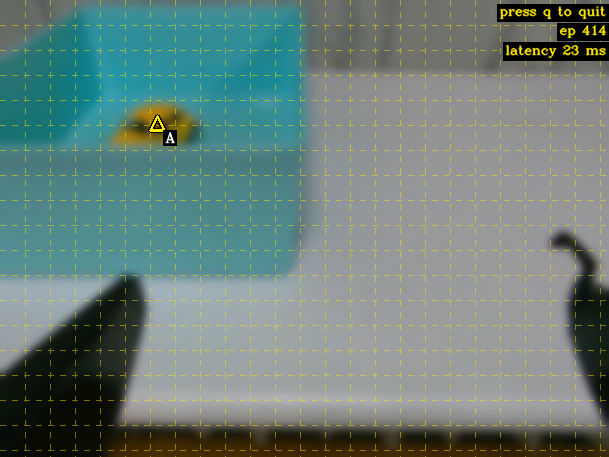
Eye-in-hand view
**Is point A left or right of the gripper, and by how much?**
Left by 0.139 m

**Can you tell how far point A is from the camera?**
0.488 m

